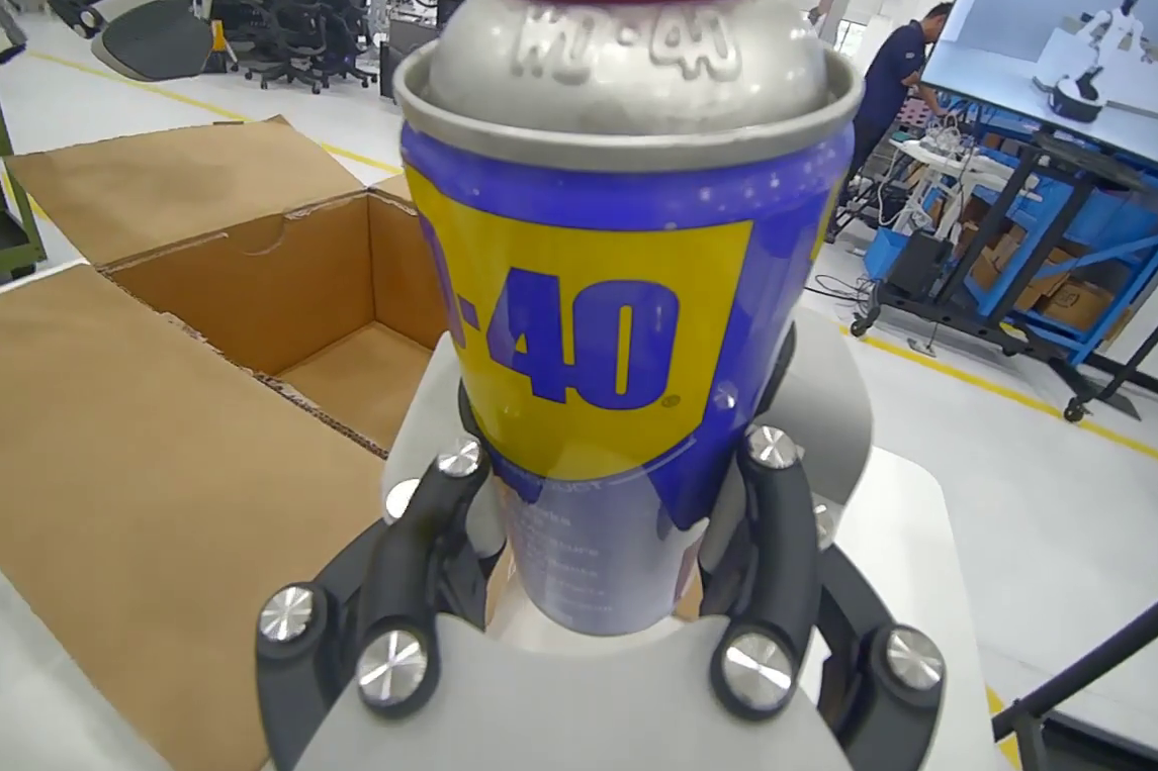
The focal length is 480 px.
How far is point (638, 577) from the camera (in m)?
0.111
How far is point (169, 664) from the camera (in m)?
0.142
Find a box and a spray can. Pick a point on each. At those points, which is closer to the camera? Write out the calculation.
Box: at (148, 490), depth ≈ 18.2 cm
Spray can: at (628, 131), depth ≈ 5.4 cm
Comparison: 5.4 < 18.2
Closer: spray can
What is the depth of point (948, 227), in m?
2.474
